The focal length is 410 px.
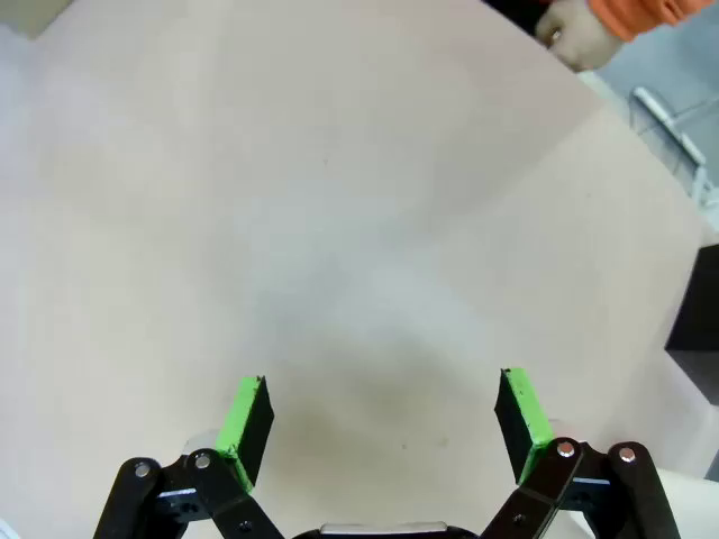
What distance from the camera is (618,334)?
27.3 cm

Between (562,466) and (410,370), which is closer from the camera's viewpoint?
(562,466)

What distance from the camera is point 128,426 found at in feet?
0.748

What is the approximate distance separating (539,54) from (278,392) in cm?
33.4

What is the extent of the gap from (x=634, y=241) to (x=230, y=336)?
0.314 metres

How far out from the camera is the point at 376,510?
0.793ft

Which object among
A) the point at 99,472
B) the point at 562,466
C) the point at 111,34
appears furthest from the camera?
the point at 111,34

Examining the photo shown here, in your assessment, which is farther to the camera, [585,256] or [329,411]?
[585,256]

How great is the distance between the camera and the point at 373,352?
25.1 centimetres

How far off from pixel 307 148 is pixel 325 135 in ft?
0.051

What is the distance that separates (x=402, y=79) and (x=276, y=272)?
0.537ft

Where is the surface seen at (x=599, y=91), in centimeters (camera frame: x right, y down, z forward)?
(98.6, -77.2, 135.2)

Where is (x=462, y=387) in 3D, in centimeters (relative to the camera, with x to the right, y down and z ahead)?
(6.7, 7.1, 25.5)

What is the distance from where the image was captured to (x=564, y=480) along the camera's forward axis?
0.079m

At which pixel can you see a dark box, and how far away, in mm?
(695, 304), 266 mm

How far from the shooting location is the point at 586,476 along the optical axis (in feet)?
0.272

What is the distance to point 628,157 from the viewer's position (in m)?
0.289

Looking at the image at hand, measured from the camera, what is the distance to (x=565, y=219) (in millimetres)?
275
